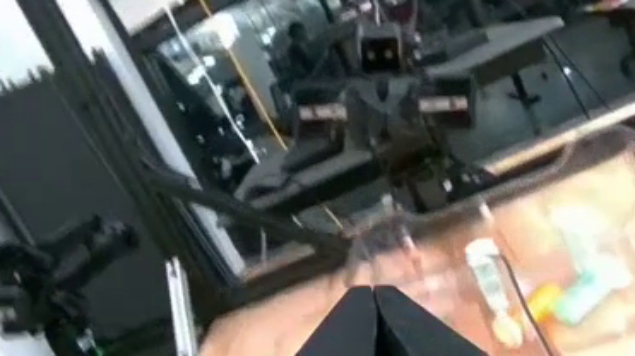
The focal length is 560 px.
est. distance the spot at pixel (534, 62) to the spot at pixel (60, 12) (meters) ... 0.837
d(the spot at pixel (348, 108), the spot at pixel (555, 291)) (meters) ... 0.266
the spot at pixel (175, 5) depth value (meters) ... 3.974
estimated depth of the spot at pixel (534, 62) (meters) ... 1.092
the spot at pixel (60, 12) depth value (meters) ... 0.736
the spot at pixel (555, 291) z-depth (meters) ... 0.463
